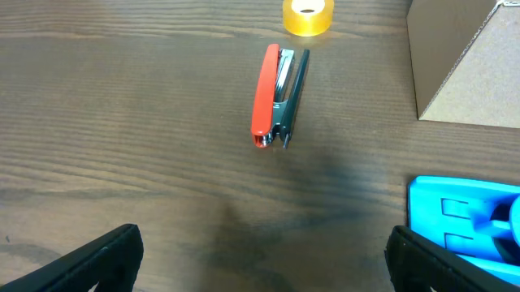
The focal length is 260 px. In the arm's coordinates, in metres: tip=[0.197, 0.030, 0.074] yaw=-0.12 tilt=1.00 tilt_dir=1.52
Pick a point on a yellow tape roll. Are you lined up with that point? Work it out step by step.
Yellow tape roll: pixel (307, 13)
Spot straight below the gripper: (272, 267)
Error right in the picture: about 0.039 m
Error up in the picture: about 0.223 m
Picture right, in the arm's axes = (cos(yaw), sin(yaw)) = (cos(-0.12), sin(-0.12)) = (0.993, -0.120)
Picture up, in the arm's axes = (-sin(yaw), cos(yaw)) = (0.120, 0.993)
Move = error right * picture right + error up * picture up = 0.039 * (0.993, -0.120) + 0.223 * (0.120, 0.993) = (0.065, 0.217) m
Target = tip + move = (0.197, 0.030) + (0.065, 0.217) = (0.262, 0.247) m
Length of the move = sqrt(0.065^2 + 0.217^2) = 0.227 m
Lined up (within 0.02 m)? 0.227 >= 0.02, so no
